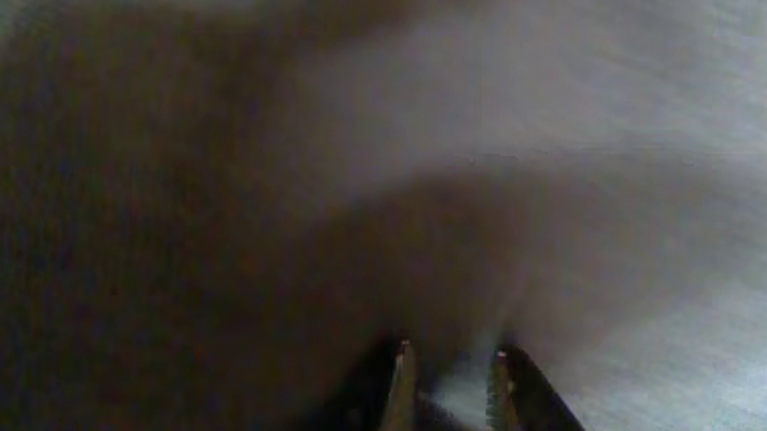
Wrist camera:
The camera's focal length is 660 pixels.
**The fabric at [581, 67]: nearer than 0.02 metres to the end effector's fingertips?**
no

